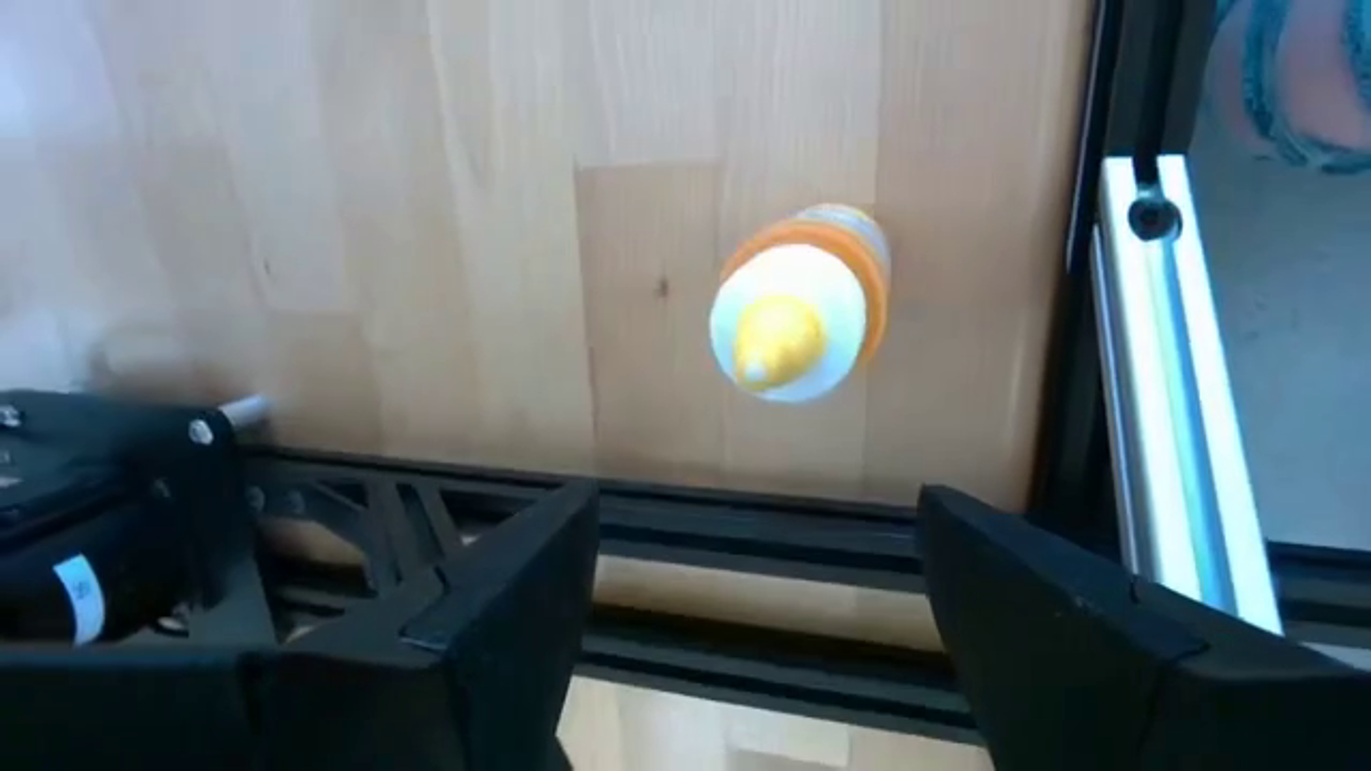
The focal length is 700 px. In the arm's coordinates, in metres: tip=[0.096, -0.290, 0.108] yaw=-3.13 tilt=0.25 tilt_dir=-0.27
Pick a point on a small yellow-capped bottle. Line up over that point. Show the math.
Small yellow-capped bottle: pixel (791, 333)
Going straight down, the gripper lands at: (813, 350)
Error right in the picture ≈ 0.002 m
Error up in the picture ≈ 0.026 m
Picture right, in the arm's axes = (cos(yaw), sin(yaw)) = (cos(-3.13), sin(-3.13)) = (-1.000, -0.012)
Picture up, in the arm's axes = (-sin(yaw), cos(yaw)) = (0.012, -1.000)
Move = error right · picture right + error up · picture up = 0.002 · (-1.000, -0.012) + 0.026 · (0.012, -1.000) = (-0.002, -0.026) m
New position = tip + move = (0.096, -0.290) + (-0.002, -0.026) = (0.094, -0.316) m
Length of the move = √((-0.002)² + (-0.026)²) = 0.026 m
Lined up to begin with (within 0.02 m)? 0.026 ≥ 0.02, so no
